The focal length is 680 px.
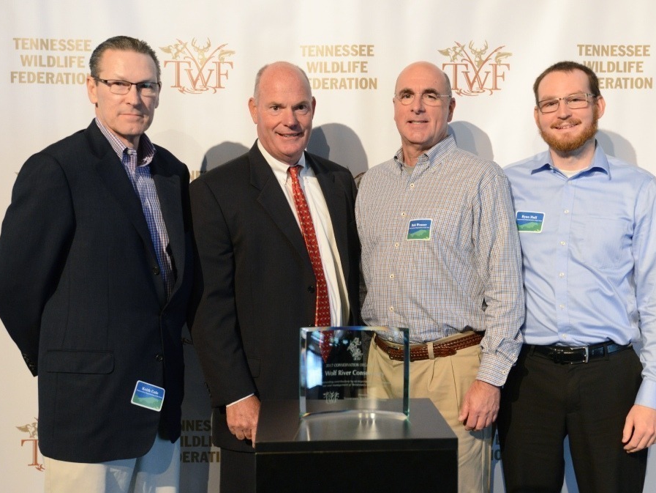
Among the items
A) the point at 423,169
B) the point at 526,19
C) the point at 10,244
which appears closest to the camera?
the point at 10,244

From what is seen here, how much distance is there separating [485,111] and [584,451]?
148 centimetres

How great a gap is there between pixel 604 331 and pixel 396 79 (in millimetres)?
1383

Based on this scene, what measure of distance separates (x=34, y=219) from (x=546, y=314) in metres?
1.68

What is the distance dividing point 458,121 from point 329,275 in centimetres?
105

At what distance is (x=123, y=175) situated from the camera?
216cm

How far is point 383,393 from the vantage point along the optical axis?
1.52 metres

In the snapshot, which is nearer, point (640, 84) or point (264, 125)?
point (264, 125)

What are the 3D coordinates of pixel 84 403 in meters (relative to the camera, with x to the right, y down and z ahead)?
(-0.72, 0.46, 2.02)

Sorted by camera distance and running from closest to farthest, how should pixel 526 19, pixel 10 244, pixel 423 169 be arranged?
pixel 10 244
pixel 423 169
pixel 526 19

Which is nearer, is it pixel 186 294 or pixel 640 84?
pixel 186 294

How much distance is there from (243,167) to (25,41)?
4.11ft

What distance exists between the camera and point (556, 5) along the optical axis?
293 cm

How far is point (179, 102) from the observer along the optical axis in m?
2.98

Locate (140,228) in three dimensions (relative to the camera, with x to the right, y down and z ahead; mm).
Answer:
(-589, -55, 2127)

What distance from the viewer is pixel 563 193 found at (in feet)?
7.87

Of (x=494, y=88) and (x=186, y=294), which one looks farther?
(x=494, y=88)

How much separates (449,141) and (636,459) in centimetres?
127

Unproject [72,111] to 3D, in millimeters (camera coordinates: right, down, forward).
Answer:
(-1116, -587, 2965)

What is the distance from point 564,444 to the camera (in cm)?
294

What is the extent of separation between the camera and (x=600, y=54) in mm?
2941

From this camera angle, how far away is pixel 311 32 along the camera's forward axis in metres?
2.94

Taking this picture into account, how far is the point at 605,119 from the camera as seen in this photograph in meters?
2.97
